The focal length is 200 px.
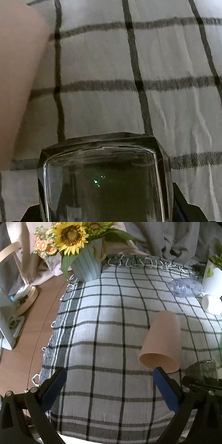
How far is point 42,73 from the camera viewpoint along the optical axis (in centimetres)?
15.3

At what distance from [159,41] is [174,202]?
11.2 cm

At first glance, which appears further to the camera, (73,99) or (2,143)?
(73,99)

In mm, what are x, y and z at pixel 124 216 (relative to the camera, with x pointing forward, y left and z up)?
(73, -5, -42)

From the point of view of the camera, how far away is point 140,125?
0.132 meters

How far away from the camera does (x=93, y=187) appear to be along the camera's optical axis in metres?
0.076

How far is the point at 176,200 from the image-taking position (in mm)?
88

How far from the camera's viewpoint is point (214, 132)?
0.402 feet

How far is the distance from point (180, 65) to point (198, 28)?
0.038 meters

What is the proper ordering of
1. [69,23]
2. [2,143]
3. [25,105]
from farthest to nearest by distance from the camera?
[69,23]
[25,105]
[2,143]

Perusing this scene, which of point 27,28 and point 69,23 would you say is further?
point 69,23

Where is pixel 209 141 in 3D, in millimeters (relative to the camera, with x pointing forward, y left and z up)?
(122, -65, -19)

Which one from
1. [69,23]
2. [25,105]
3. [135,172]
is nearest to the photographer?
[135,172]

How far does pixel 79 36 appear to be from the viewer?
0.156m

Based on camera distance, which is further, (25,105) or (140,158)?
(25,105)

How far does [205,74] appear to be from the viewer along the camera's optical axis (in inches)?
5.23

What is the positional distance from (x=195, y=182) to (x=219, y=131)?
0.124ft

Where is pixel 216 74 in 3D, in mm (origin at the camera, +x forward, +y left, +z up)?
(132, -76, 28)

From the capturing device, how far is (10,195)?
0.442 ft

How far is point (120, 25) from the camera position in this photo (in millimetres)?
153

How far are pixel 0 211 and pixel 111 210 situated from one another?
0.116 meters

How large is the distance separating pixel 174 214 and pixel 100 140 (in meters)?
0.047
